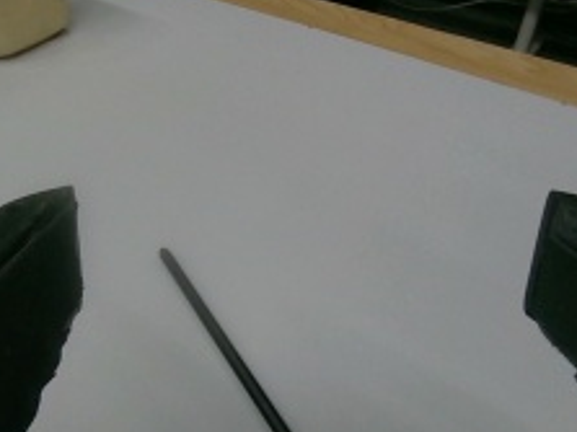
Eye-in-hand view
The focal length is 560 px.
Prompt: How far from the camera would you say the spot at pixel 6,257 is? Answer in mm.
Response: Depth: 72 millimeters.

Prompt: Give the depth of the spot at pixel 249,291 relative to the camera. Answer in mm.
Response: Maybe 263 millimeters.

Prompt: Depth reading at the spot at pixel 404,373? Answer in mm.
Response: 237 millimeters.

